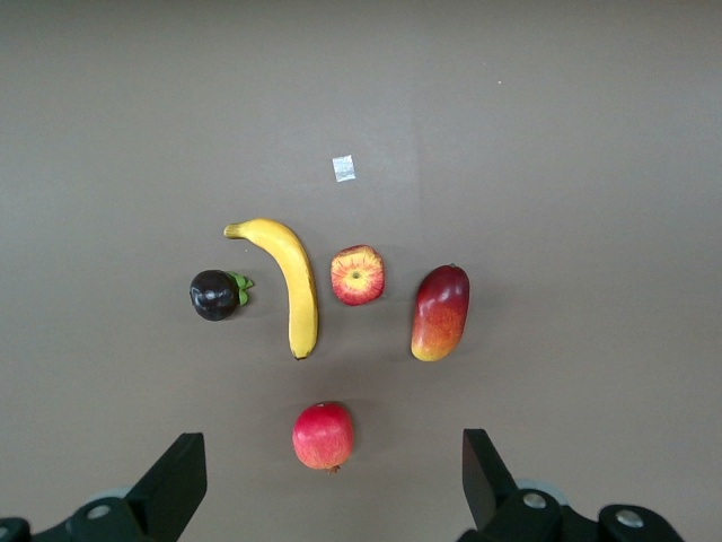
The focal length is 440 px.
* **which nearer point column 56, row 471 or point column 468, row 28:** point column 468, row 28
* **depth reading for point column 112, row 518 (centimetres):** 10.0
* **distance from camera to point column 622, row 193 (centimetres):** 54.5
